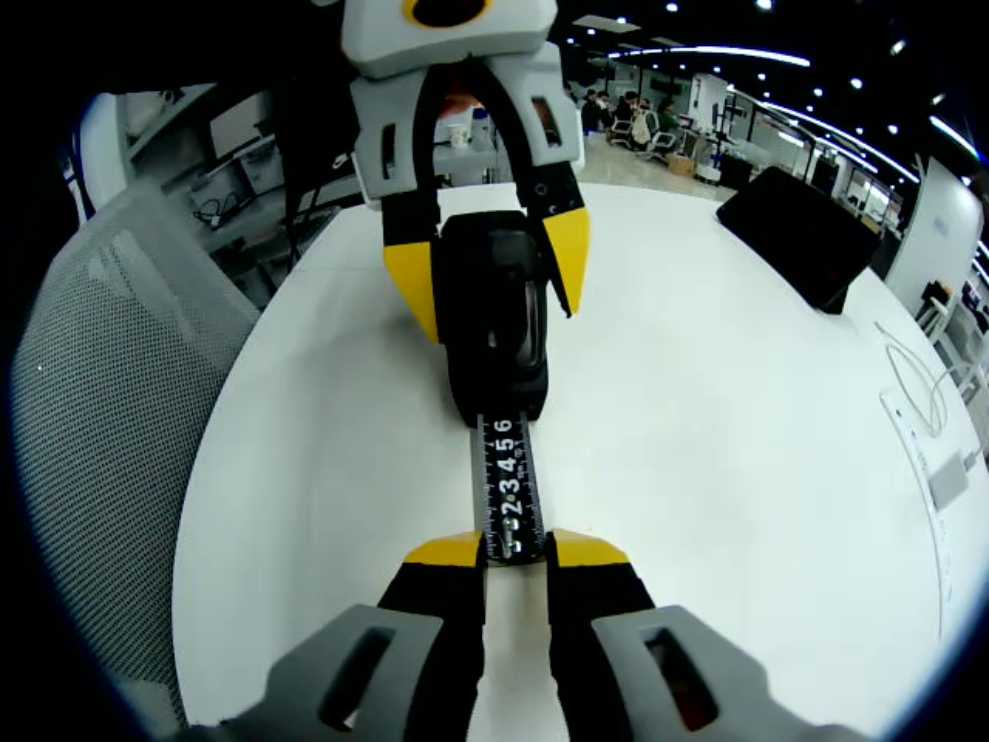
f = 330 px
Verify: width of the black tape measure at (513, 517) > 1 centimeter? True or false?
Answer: true
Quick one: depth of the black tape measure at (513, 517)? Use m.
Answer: approximately 0.121 meters
